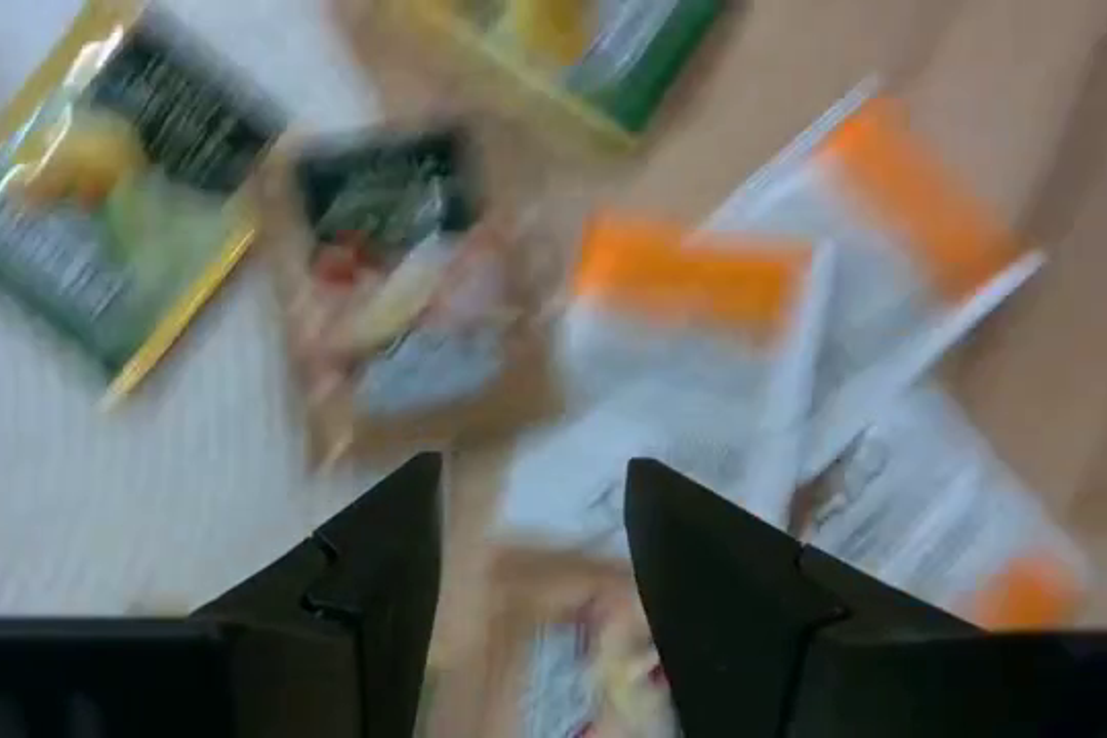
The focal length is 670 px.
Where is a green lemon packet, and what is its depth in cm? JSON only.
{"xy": [89, 208], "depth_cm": 16.9}
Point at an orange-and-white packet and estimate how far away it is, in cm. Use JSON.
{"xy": [859, 191], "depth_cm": 18.7}
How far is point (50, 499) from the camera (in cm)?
16.8
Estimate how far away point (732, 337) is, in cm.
17.6
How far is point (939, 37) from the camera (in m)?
0.191
